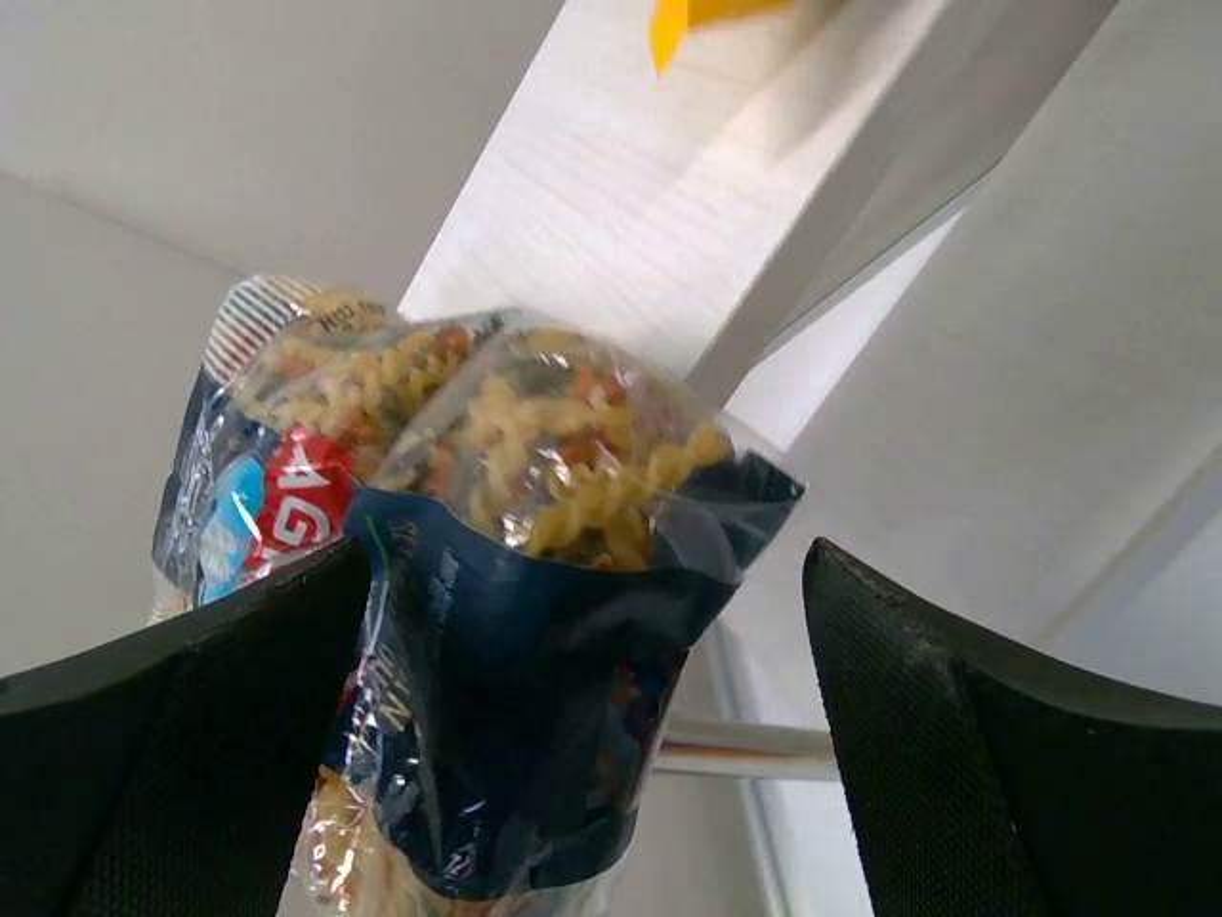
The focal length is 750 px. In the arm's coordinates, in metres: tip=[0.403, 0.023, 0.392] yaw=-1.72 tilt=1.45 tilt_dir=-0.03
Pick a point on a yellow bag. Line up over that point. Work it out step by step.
Yellow bag: at (663, 37)
Spot straight below the gripper: (580, 549)
Error right in the picture ~ 0.045 m
Error up in the picture ~ 0.096 m
Picture right, in the arm's axes = (cos(yaw), sin(yaw)) = (cos(-1.72), sin(-1.72)) = (-0.149, -0.989)
Picture up, in the arm's axes = (-sin(yaw), cos(yaw)) = (0.989, -0.149)
Move = error right * picture right + error up * picture up = 0.045 * (-0.149, -0.989) + 0.096 * (0.989, -0.149) = (0.088, -0.059) m
Target = tip + move = (0.403, 0.023) + (0.088, -0.059) = (0.491, -0.036) m
Length of the move = sqrt(0.088**2 + (-0.059)**2) = 0.106 m
Lined up before the move (within 0.02 m)? 0.106 >= 0.02, so no
